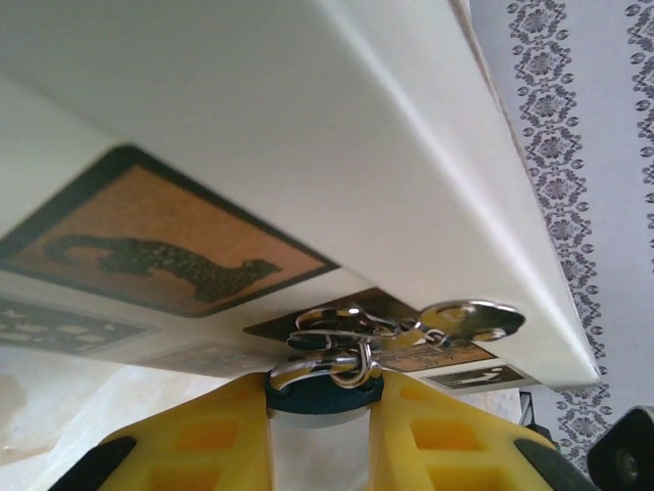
Prompt: Work out how much farther the surface at (608,456) lies from the camera than the padlock at (325,397) does.
[A] 0.036 meters [B] 0.052 meters
Response: B

Prompt: How far does the camera sit from the surface at (342,374)?
[A] 0.022 meters [B] 0.081 meters [C] 0.156 meters [D] 0.043 meters
Response: B

Prompt: What's the depth to the surface at (614,147)?
[A] 0.531 meters [B] 0.791 meters
Response: A

Prompt: Does the gap between the lens and the surface at (377,425) exceed 0.1 meters?
[A] Yes [B] No
Response: B

Prompt: Out of the surface at (456,444) and the surface at (513,58), which is closer in?
[A] the surface at (456,444) [B] the surface at (513,58)
Response: A

